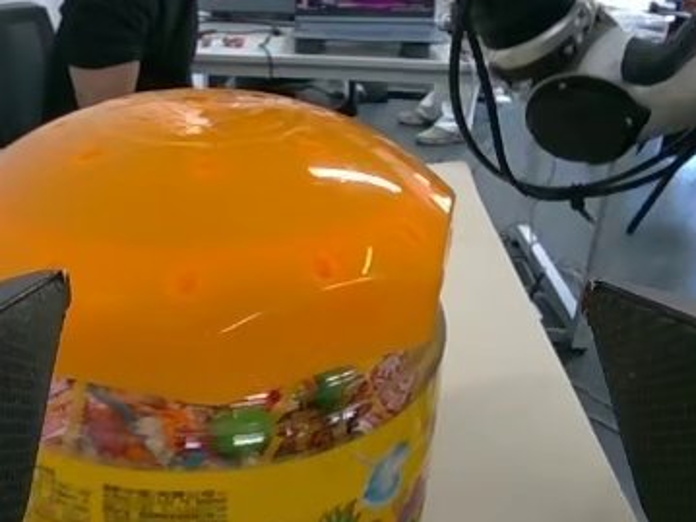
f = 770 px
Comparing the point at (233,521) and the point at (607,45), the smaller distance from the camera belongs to the point at (233,521).
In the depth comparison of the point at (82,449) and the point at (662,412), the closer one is the point at (662,412).
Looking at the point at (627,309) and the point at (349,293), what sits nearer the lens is the point at (627,309).
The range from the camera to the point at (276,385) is 156 mm.
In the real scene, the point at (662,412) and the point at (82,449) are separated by 118 mm, point to point.
